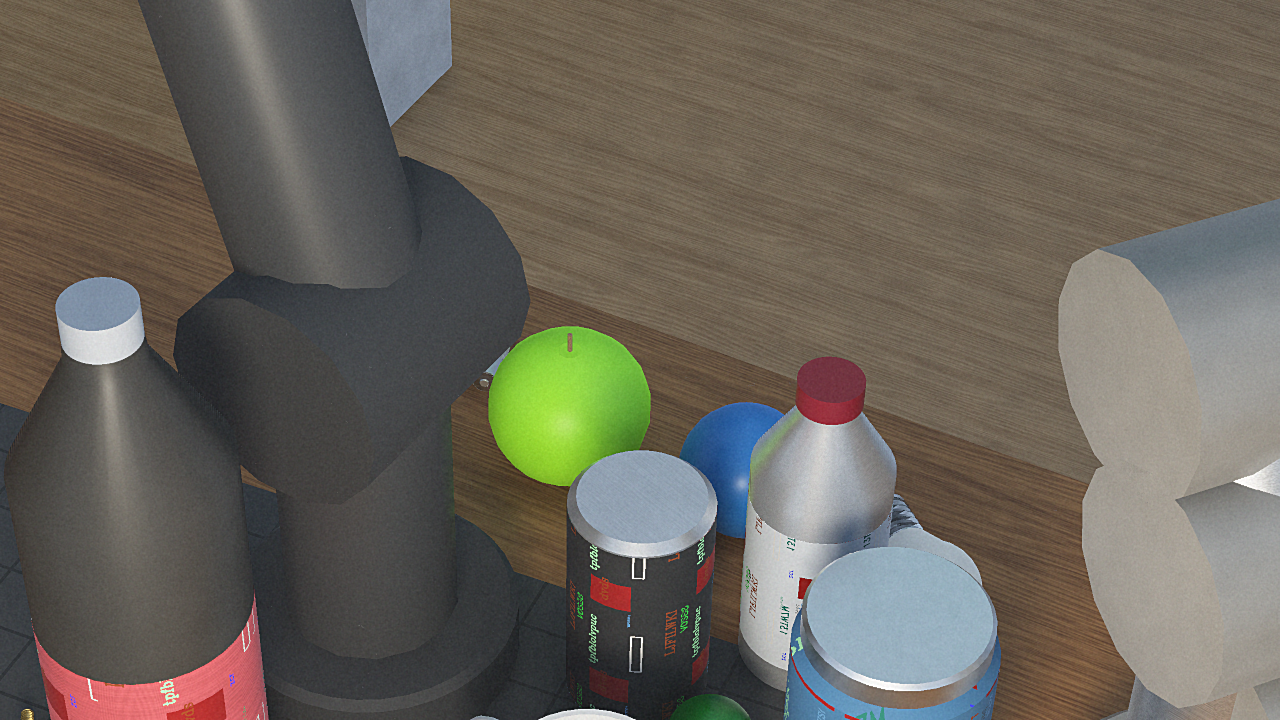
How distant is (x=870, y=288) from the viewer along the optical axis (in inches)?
101.70

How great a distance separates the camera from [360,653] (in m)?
1.176

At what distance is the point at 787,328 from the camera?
2535 millimetres

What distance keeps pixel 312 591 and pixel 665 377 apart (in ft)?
0.941

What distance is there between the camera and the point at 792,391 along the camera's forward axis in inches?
54.02

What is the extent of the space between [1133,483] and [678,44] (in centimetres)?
195.1

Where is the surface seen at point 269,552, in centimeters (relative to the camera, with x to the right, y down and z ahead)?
(-17.5, 9.1, 122.6)

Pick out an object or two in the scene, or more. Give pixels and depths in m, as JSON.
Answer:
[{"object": "jar", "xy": [893, 641], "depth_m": 1.067}]

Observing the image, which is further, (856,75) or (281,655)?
(856,75)

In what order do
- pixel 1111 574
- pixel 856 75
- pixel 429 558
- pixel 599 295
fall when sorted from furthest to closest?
pixel 856 75 → pixel 599 295 → pixel 429 558 → pixel 1111 574

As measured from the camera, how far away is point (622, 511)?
112.9 cm

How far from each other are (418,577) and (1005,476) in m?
0.335

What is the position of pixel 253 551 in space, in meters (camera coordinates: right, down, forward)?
(-0.182, 0.090, 1.227)

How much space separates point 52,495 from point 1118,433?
15.74 inches

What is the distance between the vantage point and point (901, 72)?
286.1cm

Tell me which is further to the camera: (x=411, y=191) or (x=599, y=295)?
(x=599, y=295)

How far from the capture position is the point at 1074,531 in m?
1.299

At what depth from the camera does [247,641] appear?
1.036 m
